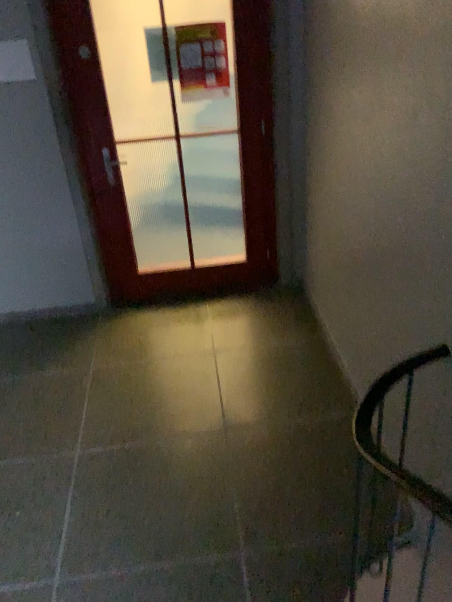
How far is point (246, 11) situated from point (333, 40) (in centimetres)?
85

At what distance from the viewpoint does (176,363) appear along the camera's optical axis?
3362mm

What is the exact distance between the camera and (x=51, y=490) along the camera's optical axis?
260 cm

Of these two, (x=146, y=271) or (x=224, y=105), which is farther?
(x=146, y=271)

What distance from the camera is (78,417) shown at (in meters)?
3.02

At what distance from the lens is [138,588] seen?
2.17m

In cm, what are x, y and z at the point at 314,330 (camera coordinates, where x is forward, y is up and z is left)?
(354, -18, -55)

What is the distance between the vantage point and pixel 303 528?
2.34 metres

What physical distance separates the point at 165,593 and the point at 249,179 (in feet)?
7.92

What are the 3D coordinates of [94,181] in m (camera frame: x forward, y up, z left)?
(3.56, 0.74, 0.81)

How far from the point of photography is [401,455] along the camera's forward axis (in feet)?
6.59

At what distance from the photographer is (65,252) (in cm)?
374

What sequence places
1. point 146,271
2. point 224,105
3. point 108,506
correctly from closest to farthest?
point 108,506
point 224,105
point 146,271

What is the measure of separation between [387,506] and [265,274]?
6.85ft

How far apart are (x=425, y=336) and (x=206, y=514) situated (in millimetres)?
1190

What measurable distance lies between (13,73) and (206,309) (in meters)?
1.80

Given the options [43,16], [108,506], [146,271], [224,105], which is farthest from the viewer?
[146,271]

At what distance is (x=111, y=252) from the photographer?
150 inches

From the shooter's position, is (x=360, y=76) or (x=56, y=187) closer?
(x=360, y=76)

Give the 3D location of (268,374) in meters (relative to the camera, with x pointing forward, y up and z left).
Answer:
(3.20, -0.41, -0.24)

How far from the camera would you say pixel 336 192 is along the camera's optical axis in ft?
9.36

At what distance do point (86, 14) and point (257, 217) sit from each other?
1.55 meters

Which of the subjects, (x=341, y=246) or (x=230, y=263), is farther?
(x=230, y=263)
